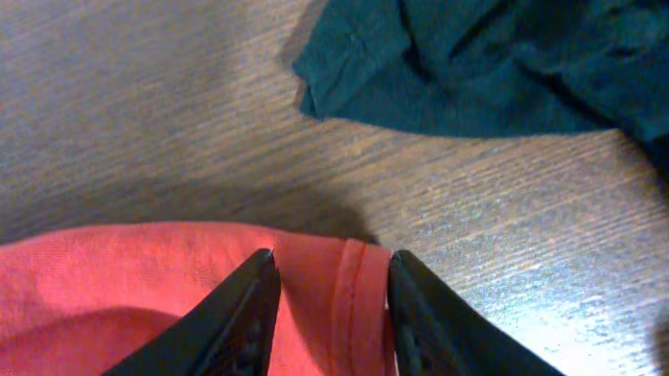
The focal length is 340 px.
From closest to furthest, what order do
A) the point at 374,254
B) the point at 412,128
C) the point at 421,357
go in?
1. the point at 421,357
2. the point at 374,254
3. the point at 412,128

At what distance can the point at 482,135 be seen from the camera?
0.355 feet

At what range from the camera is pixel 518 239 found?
106 millimetres

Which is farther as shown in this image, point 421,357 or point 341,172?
point 341,172

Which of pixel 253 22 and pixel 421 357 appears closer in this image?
pixel 421 357

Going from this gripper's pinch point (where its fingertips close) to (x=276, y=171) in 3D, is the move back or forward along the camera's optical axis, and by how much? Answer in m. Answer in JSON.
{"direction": "forward", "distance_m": 0.021}

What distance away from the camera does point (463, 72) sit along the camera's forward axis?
0.105 meters

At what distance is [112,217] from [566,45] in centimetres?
15.3

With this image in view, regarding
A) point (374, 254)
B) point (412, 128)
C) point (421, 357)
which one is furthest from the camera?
point (412, 128)

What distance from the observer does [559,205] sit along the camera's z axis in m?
0.106

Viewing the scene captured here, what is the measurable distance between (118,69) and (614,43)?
0.158 meters

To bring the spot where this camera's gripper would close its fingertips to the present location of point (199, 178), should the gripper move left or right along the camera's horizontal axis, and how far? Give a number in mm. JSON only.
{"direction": "left", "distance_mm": 46}

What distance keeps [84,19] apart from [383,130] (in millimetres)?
122

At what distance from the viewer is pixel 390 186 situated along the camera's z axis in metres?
0.112

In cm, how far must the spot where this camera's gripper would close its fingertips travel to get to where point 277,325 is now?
1.7

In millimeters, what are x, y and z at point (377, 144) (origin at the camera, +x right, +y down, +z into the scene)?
(16, -14, 114)

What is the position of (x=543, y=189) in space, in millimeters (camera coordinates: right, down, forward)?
(67, 1, 107)

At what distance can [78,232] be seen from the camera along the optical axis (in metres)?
0.105

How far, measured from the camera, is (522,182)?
0.355ft

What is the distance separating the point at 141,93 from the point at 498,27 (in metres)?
0.122

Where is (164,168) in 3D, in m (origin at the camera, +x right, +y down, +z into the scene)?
(-0.059, -0.006, 0.119)

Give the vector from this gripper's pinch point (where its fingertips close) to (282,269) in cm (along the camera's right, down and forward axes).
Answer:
(-1.4, -1.1, 0.1)

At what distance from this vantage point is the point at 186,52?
0.124 metres

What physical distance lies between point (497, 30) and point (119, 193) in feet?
0.444

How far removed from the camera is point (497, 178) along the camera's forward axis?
0.109 m

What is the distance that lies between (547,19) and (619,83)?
0.087 ft
